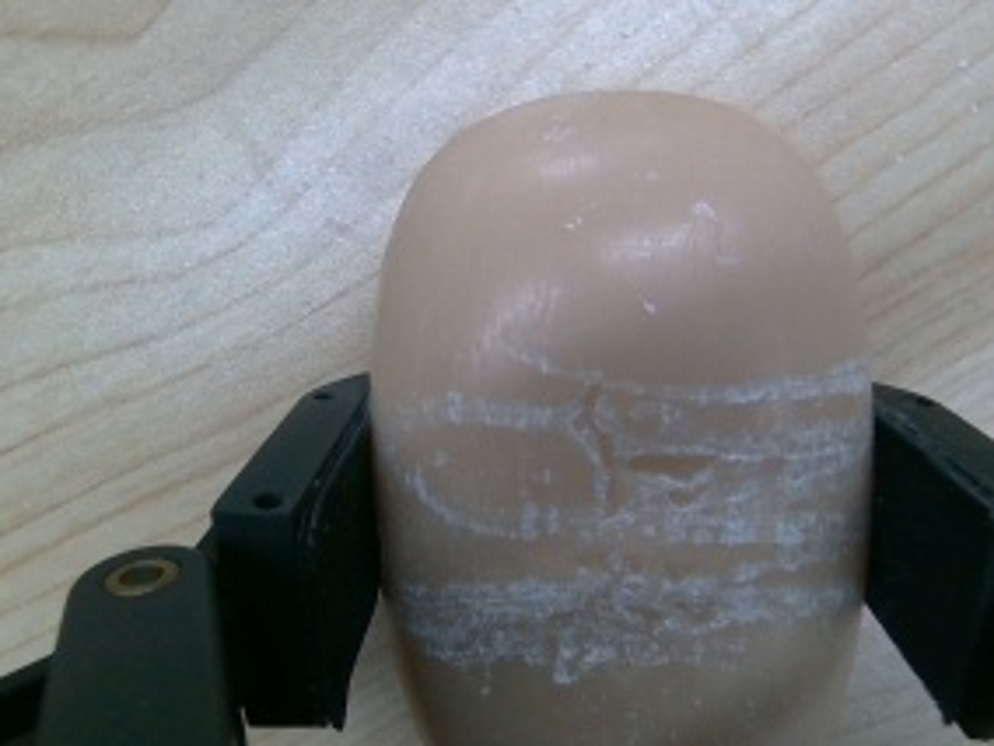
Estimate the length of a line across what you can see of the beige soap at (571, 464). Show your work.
Physical size ≈ 4.7 cm
Opposite edges: (379, 464), (866, 464)
Size in the image = 866 - 379 = 487 px
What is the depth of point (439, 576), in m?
0.072
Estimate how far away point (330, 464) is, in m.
0.072
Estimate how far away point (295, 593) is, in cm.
6.5
